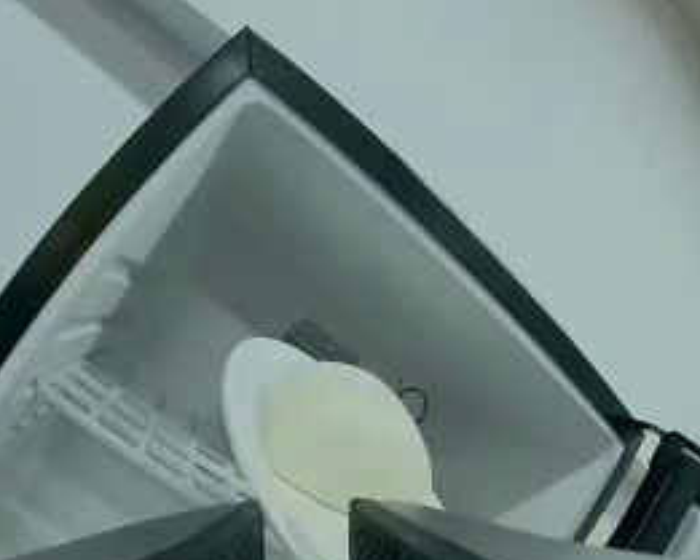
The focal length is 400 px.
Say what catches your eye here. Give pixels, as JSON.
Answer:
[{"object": "plate", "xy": [333, 446]}]

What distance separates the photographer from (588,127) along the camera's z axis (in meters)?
1.011

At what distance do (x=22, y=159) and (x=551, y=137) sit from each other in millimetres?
1191

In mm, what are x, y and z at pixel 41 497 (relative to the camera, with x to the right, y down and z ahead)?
(-315, 224, 317)

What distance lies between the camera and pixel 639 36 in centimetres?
116.6

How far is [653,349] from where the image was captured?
3.671 feet

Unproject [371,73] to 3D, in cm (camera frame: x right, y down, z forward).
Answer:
(4.7, -41.4, 76.7)

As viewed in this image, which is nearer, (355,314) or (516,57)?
(355,314)

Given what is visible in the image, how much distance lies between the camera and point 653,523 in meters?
0.237

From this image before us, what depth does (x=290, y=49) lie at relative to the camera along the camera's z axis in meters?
0.707

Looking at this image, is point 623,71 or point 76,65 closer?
point 76,65

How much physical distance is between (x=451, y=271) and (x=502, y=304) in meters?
0.043

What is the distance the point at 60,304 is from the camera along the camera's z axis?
165mm

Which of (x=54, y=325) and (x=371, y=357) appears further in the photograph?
(x=371, y=357)

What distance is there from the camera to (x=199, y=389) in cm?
38.3

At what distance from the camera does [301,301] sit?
0.425 m

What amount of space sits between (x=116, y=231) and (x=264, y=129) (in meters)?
0.096

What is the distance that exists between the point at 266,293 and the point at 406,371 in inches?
7.24
